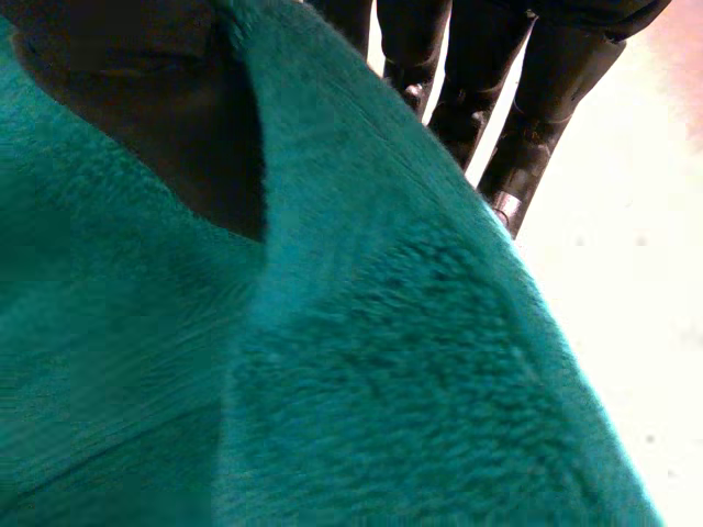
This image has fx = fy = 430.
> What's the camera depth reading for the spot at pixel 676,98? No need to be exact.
about 37 inches
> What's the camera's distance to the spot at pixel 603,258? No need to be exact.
about 36 inches
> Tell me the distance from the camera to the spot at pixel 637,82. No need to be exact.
about 38 inches
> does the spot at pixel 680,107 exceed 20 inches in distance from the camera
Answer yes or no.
yes
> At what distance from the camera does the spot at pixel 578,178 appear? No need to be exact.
about 38 inches
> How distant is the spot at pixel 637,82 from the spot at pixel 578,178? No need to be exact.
about 10 inches
